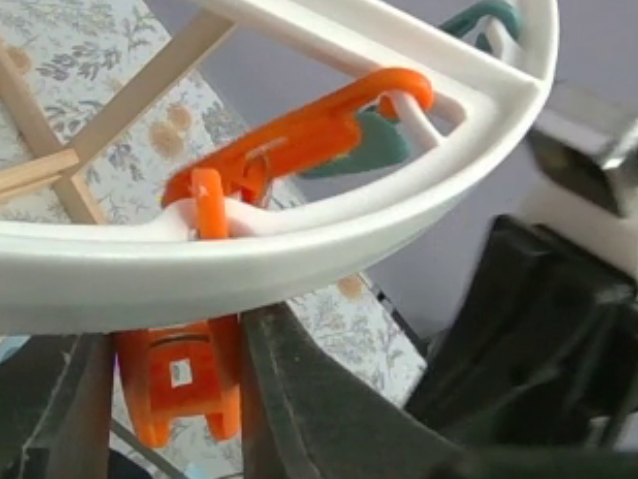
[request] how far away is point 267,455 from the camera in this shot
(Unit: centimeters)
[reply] About 9.3 centimeters from the camera.
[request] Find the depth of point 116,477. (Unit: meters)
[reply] It's 0.558 meters away.
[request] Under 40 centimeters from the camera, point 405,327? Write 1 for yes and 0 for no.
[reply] 0
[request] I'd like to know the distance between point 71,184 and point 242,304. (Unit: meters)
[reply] My estimate is 0.616 meters.
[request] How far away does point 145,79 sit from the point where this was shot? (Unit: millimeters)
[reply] I'd estimate 624 millimeters.
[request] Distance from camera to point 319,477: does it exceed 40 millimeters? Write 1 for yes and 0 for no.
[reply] 1
